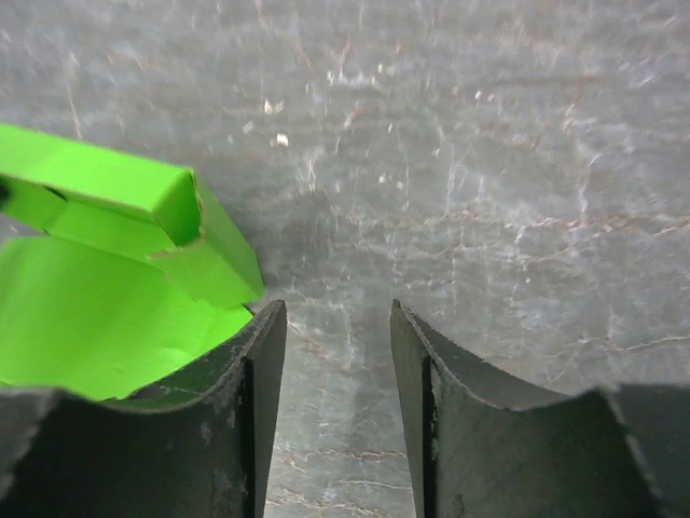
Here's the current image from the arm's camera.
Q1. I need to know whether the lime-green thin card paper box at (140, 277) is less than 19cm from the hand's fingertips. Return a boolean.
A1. true

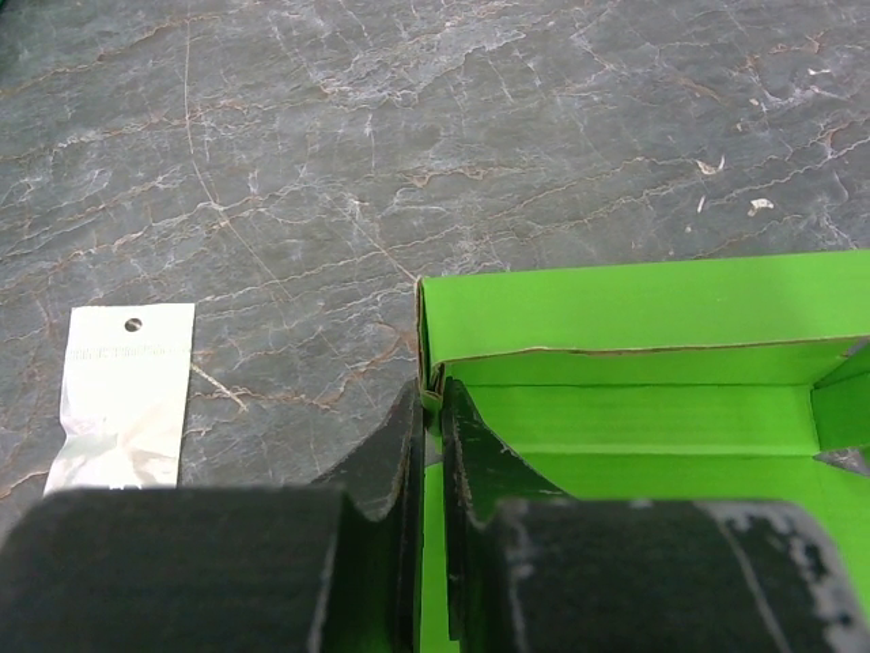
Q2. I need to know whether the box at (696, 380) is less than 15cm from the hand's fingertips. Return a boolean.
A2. true

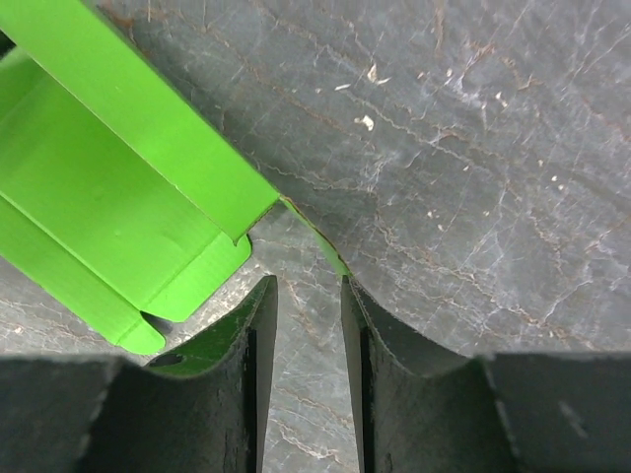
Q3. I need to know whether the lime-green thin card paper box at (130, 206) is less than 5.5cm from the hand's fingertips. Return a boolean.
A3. false

